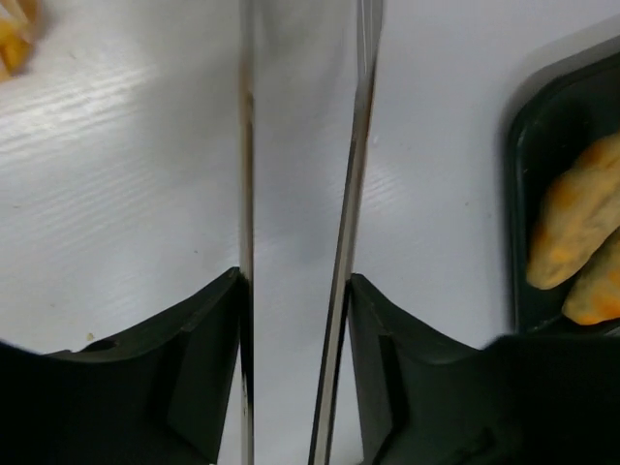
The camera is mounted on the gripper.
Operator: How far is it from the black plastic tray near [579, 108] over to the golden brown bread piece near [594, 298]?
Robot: 16.0 cm.
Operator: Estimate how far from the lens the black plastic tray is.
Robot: 24.2 cm.
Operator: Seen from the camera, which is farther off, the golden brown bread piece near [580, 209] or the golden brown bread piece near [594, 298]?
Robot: The golden brown bread piece near [594, 298].
